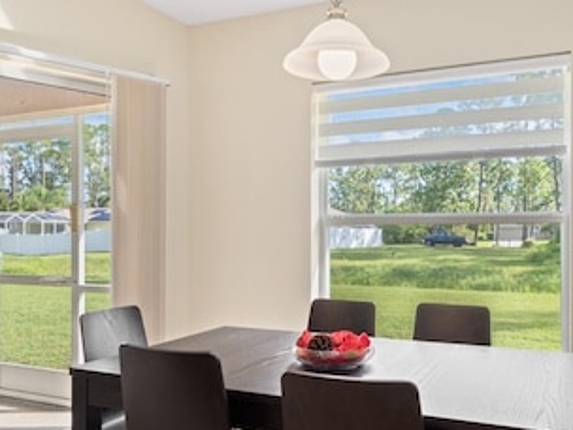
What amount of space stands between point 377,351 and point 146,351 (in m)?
0.96

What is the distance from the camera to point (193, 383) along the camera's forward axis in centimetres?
167

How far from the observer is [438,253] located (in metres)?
3.50

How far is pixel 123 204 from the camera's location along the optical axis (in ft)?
12.6

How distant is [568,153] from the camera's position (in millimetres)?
3128

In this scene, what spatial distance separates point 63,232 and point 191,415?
243 centimetres

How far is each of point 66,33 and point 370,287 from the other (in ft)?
7.81

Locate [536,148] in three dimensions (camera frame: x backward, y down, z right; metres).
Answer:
(-3.22, -0.37, 1.39)

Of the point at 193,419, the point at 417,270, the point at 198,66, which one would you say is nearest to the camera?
the point at 193,419

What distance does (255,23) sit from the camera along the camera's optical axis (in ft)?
13.3

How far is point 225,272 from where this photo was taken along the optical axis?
408 cm

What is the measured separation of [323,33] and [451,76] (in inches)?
62.7

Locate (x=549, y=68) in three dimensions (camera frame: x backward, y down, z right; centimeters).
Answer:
(-316, -79, 143)

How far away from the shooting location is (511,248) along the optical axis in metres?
3.31

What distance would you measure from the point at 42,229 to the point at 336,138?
1927 mm

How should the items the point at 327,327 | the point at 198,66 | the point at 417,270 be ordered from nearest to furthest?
the point at 327,327 → the point at 417,270 → the point at 198,66

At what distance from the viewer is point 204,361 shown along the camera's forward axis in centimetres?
165

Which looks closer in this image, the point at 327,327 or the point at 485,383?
the point at 485,383

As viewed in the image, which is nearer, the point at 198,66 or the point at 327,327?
the point at 327,327

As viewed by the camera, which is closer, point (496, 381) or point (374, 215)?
point (496, 381)

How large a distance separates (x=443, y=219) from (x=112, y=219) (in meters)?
2.10

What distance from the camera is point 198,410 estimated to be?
169cm

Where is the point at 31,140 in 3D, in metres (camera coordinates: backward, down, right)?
(-3.66, -0.44, -1.53)
